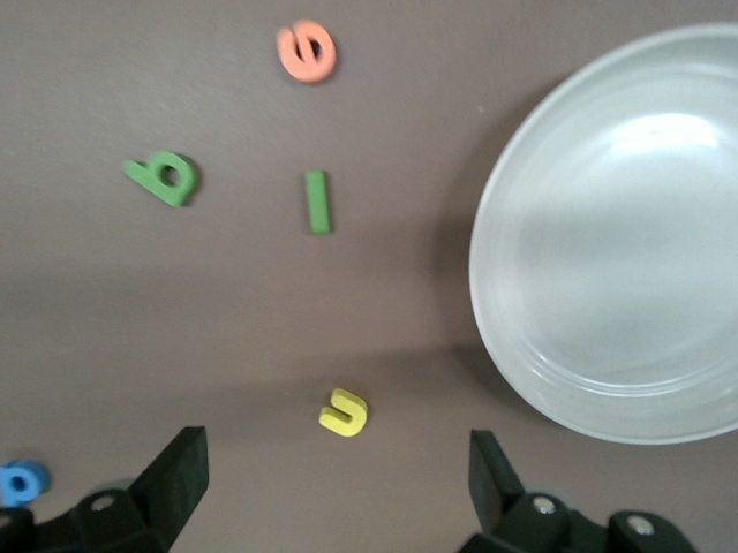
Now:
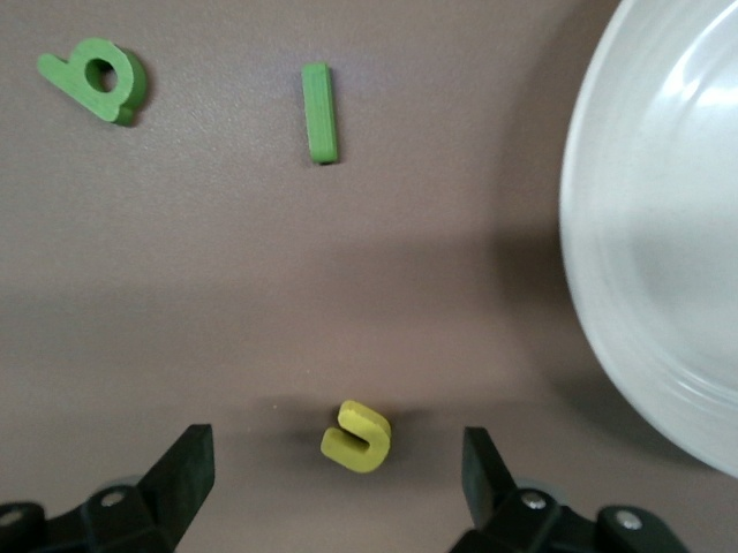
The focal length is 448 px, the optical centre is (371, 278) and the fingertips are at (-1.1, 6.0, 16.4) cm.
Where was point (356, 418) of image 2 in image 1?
[344, 401]
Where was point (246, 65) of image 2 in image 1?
[268, 170]
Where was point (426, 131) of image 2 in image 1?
[390, 213]
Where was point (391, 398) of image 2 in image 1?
[364, 375]
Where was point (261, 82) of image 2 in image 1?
[278, 182]
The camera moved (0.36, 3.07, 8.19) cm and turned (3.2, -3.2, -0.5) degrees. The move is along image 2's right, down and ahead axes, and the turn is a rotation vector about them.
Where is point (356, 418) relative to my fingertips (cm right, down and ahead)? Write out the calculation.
Match in image 1: (344, 401)
Lens distortion: small, but the parallax is too slight for a reliable depth
Estimated depth ~ 17.1 cm
Right of the camera = (x - centre x) * depth / focal length = (356 - 371) * 17.1 / 448 = -0.6 cm
Down from the camera = (y - centre y) * depth / focal length = (418 - 278) * 17.1 / 448 = 5.3 cm
From the fingertips = (right, down, depth) - fingertips = (-0.6, 5.3, 17.1) - (-1.1, 6.0, 16.4) = (0.5, -0.7, 0.7) cm
Would closing now pinch that exact spot? maybe
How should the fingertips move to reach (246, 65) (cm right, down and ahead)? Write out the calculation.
Match in image 1: (268, 170)
Lens distortion: small
Corrected for the turn = (268, 170) rotated by (-3.2, 3.2, 0.5) degrees = (296, 196)
Disparity in y = 196 - 65 = 131 px
Pixels from centre = 196 - 278 = -82 px
Depth = (focal length * move down - pixels from centre * move ahead) / disparity = (448 * 3.07 - (-82) * 8.19) / 131 = (1375.36 - (-671.58)) / 131 = 2046.94 / 131 = 15.6 cm
Right of the camera = (x - centre x) * depth / focal length = (246 - 371) * 15.6 / 448 = -4.4 cm
Down from the camera = (y - centre y) * depth / focal length = (65 - 278) * 15.6 / 448 = -7.4 cm
From the fingertips = (right, down, depth) - fingertips = (-4.4, -7.4, 15.6) - (-1.1, 6.0, 16.4) = (-3.3, -13.4, -0.8) cm
Would closing now pinch that exact spot? no
